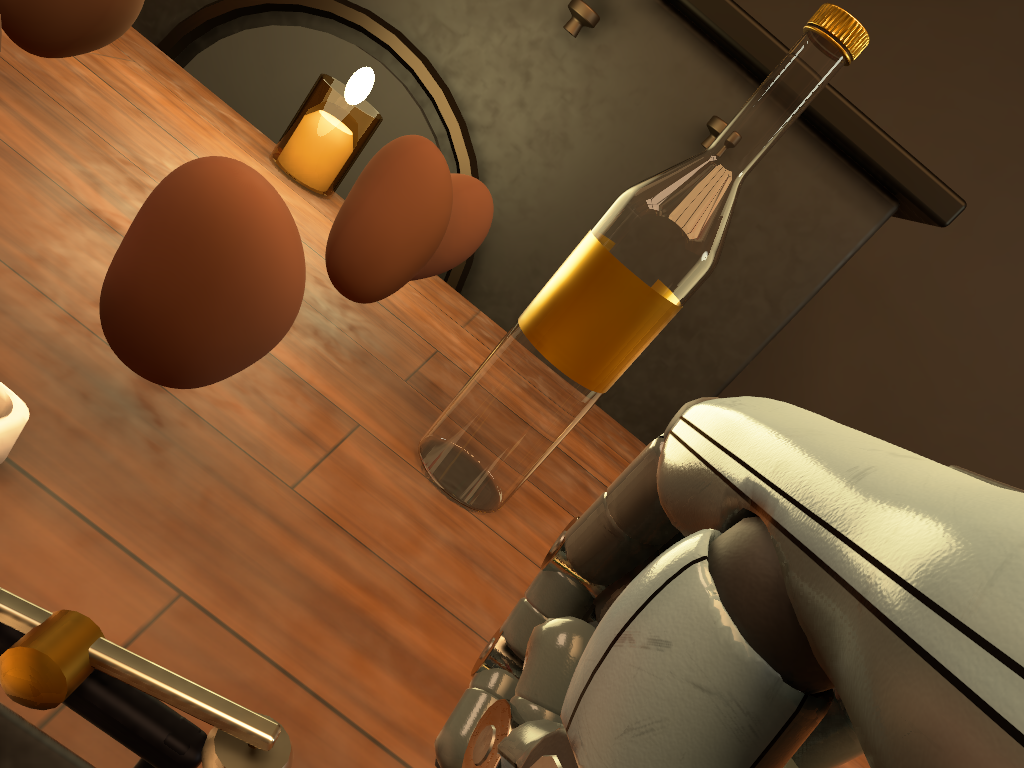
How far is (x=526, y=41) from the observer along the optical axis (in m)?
1.222

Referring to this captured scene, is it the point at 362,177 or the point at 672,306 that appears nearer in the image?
the point at 672,306

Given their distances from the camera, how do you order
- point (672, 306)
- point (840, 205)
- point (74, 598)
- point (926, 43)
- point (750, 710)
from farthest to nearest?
point (926, 43)
point (840, 205)
point (672, 306)
point (74, 598)
point (750, 710)

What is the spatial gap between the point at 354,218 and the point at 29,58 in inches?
16.86

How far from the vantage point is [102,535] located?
0.382 meters

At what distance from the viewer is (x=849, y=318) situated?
1.959 metres

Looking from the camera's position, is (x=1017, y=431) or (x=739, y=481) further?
(x=1017, y=431)

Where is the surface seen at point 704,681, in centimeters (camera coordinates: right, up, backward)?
(2.5, -3.9, -9.8)

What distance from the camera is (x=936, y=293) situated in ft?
6.262

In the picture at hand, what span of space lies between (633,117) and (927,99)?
3.265ft

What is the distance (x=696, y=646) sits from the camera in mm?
100

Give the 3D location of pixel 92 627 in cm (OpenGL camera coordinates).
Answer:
(-12.8, -7.4, -23.2)

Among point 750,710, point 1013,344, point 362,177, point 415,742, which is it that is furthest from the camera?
point 1013,344

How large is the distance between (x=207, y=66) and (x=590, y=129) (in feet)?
2.154

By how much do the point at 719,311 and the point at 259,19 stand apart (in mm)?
919

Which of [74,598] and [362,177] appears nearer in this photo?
[74,598]

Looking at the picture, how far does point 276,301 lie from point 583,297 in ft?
0.884

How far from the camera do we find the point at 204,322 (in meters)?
0.357

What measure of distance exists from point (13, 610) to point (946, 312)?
211.4 centimetres

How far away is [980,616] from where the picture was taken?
0.064 meters

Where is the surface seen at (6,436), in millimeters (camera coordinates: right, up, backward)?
(-235, -24, -353)

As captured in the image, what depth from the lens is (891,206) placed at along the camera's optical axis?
1205 millimetres

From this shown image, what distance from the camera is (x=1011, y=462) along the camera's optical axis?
6.546 ft
